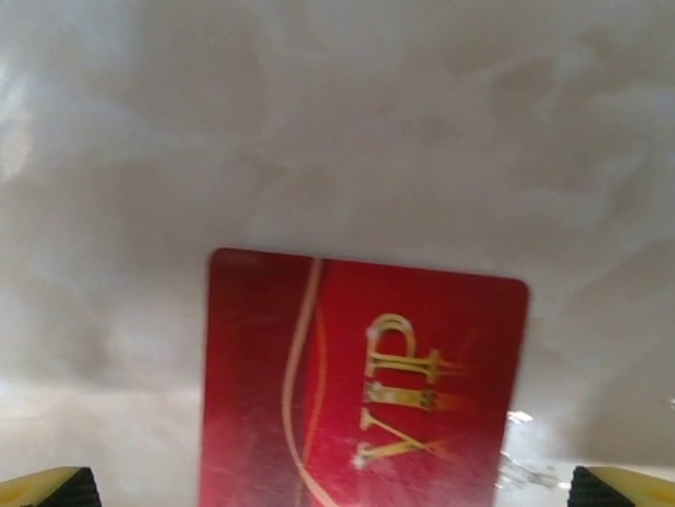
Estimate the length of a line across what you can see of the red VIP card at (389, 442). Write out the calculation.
Real size ≈ 5.7 cm
Edge pixels: (203, 434), (501, 447)
Apparent size = √((501 − 203)² + (447 − 434)²) = 298 px
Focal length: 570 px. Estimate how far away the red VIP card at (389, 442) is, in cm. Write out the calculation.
Distance from the camera = focal length × real size ÷ apparent size = 570 × 5.7 ÷ 298 = 10.9 cm
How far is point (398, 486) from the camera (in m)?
0.109
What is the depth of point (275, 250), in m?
0.096
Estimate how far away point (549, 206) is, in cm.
8.7
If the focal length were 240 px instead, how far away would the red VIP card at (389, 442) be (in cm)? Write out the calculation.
Distance from the camera = focal length × real size ÷ apparent size = 240 × 5.7 ÷ 298 = 4.6 cm
